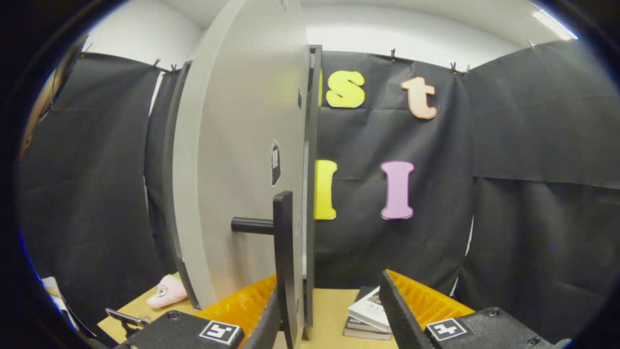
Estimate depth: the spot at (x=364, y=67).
Close to 92.5 centimetres.
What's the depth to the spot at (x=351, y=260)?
Estimated at 90.6 centimetres.
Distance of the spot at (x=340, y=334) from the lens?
Estimated at 50.0 centimetres.
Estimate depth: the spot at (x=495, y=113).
Roughly 65.8 centimetres from the viewpoint.
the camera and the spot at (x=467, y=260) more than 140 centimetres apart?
Nope.
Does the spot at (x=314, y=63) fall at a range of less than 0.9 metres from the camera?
Yep.
